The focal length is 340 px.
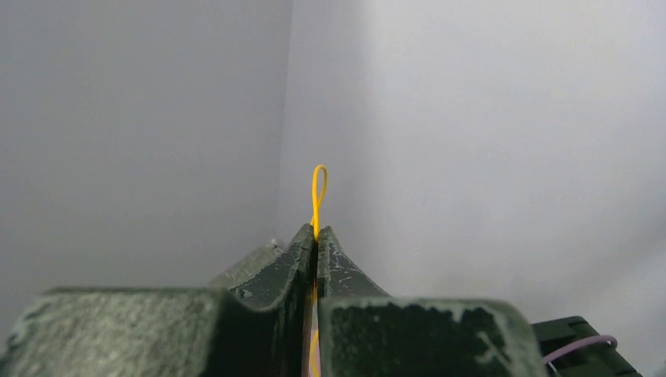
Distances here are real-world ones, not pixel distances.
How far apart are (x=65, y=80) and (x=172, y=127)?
195mm

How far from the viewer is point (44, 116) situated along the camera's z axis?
1.609ft

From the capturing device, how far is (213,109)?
2.423 feet

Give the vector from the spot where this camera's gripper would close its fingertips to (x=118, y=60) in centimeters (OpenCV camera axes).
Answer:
(-34.3, -23.1, 39.8)

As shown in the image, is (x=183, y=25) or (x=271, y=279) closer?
(x=271, y=279)

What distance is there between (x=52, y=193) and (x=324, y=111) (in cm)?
58.0

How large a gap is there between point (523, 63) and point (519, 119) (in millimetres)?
102

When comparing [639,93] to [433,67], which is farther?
[433,67]

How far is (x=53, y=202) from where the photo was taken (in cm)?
54.0

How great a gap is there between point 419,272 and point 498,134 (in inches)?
15.95

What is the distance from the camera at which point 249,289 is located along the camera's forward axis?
3.06 inches

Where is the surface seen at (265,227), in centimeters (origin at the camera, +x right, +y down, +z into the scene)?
(-21.2, 11.8, 108.8)

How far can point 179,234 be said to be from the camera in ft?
2.589

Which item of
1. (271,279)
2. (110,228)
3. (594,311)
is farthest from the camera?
(594,311)

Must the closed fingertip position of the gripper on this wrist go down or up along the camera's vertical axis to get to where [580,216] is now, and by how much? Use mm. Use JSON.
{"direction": "down", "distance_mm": 32}

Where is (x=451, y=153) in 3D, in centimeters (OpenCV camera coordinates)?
(26.0, -8.0, 73.5)

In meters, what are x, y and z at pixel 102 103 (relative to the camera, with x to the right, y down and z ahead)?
(-0.376, -0.143, 0.550)

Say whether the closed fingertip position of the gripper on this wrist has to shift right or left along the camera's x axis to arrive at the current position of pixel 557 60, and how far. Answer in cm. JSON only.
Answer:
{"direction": "right", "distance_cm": 39.7}

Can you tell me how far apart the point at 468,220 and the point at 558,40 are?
386mm

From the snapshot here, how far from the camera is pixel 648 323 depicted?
65.3cm

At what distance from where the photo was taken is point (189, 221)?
80.2 cm

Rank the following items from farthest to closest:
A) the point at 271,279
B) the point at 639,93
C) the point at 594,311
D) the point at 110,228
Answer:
1. the point at 594,311
2. the point at 110,228
3. the point at 639,93
4. the point at 271,279

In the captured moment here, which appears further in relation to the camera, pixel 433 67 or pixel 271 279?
pixel 433 67

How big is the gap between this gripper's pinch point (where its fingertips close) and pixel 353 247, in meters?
0.829

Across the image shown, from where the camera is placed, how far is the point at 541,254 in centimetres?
71.0

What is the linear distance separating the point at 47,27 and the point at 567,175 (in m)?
0.877

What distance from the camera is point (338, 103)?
0.836 m
